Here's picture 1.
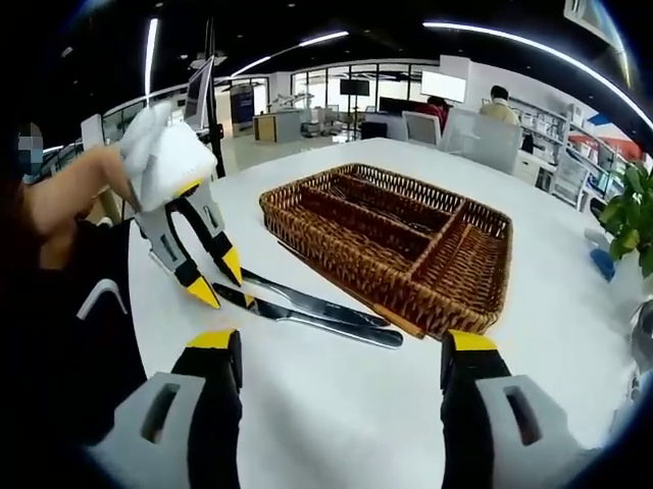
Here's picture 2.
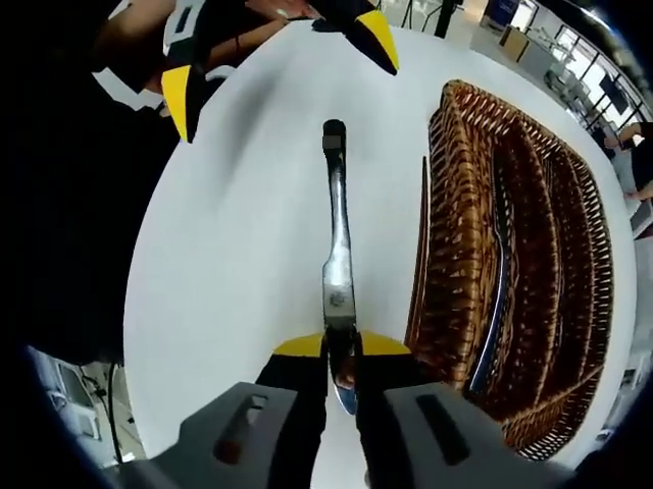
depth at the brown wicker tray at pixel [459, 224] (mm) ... 101
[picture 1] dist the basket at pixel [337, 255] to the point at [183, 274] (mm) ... 163
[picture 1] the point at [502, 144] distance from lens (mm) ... 765
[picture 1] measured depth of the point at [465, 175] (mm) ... 619
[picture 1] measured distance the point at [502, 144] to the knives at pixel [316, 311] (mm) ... 1136
